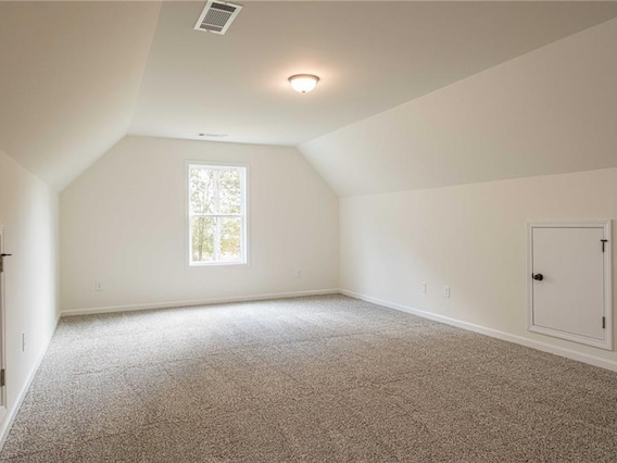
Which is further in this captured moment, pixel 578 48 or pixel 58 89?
pixel 578 48

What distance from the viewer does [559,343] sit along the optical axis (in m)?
4.10

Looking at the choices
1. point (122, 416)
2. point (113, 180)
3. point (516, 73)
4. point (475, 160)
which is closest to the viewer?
point (122, 416)

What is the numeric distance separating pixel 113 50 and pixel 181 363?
2.59 metres

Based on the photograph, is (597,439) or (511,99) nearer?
(597,439)

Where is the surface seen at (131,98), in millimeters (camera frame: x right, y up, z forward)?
(-1647, 1241, 4026)

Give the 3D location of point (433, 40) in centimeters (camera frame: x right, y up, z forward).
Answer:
(85, 130, 301)

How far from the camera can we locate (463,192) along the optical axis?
5.14 metres

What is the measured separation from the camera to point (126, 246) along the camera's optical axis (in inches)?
240

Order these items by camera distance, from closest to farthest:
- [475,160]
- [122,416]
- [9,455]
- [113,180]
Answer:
[9,455] < [122,416] < [475,160] < [113,180]

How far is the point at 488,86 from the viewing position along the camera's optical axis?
3743mm

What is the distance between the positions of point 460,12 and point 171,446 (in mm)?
3002

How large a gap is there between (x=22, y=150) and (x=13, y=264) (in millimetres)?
769

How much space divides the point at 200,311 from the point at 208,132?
8.12 ft

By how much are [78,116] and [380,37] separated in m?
2.25

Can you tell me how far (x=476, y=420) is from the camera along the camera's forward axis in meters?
2.75

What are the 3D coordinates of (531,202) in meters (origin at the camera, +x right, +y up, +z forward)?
(2.18, 0.28, 4.35)

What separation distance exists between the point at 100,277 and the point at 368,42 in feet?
15.7

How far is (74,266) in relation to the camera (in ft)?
19.0

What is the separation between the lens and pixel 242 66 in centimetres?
348

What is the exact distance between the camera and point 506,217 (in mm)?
4610

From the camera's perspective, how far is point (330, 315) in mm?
5768

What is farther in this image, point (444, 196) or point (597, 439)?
point (444, 196)
